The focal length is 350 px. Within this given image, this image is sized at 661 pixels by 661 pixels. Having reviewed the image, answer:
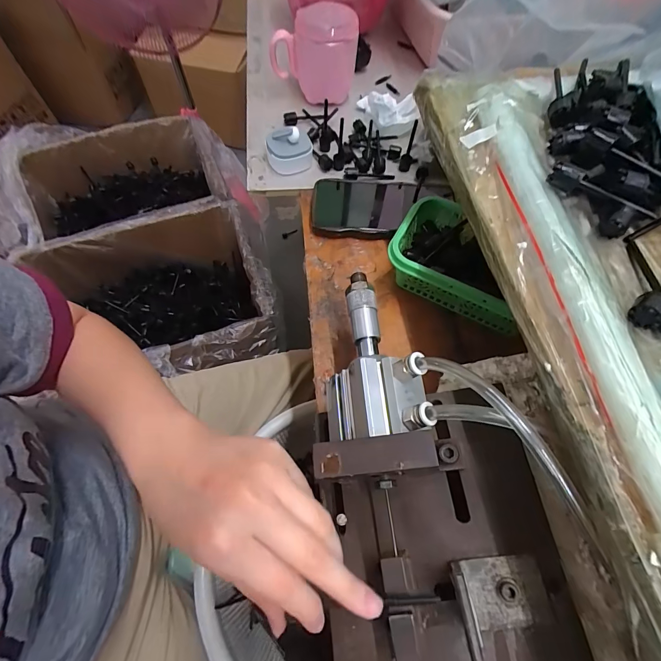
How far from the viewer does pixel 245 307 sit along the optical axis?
2.923 feet

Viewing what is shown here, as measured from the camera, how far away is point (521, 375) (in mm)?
273

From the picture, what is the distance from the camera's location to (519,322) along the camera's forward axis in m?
0.198

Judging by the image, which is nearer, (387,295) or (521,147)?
(521,147)

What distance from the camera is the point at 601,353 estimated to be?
17.1 centimetres

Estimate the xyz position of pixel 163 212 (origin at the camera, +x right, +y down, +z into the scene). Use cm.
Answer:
(-35.4, -25.0, 75.0)

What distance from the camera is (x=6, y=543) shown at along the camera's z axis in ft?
0.709

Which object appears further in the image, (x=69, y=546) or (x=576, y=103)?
(x=69, y=546)

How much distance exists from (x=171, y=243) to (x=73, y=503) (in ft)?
2.057

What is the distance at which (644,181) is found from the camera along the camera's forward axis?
204 mm

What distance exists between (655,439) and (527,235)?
0.401 ft

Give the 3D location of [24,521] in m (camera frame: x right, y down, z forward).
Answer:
(-0.194, 0.122, 0.225)

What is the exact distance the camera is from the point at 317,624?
19.3cm

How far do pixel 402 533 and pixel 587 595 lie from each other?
11.3 centimetres

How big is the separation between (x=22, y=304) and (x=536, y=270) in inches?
13.13

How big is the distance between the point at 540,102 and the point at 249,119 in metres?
0.415

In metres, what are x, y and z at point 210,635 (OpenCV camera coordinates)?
(-0.128, 0.323, 0.375)

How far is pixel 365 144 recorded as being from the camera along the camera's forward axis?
464 mm

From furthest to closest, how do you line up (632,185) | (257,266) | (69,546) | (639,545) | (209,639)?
(257,266)
(209,639)
(69,546)
(632,185)
(639,545)

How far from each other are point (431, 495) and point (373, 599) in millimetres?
77

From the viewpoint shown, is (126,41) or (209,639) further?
(126,41)

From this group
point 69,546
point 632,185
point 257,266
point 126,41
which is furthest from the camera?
point 126,41

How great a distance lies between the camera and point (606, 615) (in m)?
0.209
